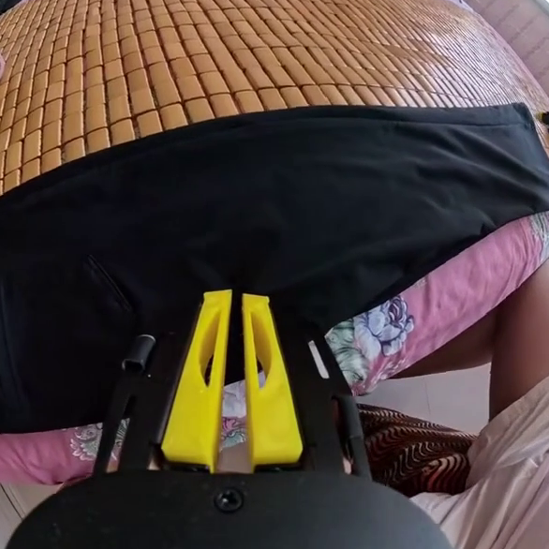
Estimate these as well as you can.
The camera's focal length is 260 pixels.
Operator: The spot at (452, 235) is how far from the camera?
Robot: 24.8 cm
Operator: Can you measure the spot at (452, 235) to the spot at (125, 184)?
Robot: 31.5 cm
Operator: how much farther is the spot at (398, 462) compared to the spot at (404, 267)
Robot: 10.0 cm
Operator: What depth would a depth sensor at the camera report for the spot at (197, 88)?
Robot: 22.0 cm
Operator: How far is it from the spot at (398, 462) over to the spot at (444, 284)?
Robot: 29.3 cm
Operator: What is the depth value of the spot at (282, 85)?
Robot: 24.4 cm
